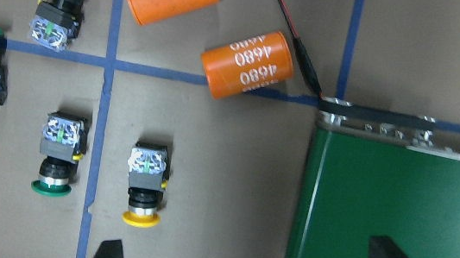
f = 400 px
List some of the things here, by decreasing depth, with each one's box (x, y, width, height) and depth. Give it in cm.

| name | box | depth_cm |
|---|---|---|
| green push button switch | [31, 180, 41, 17] | 39.3 |
| orange cylinder | [201, 32, 92, 67] | 36.6 |

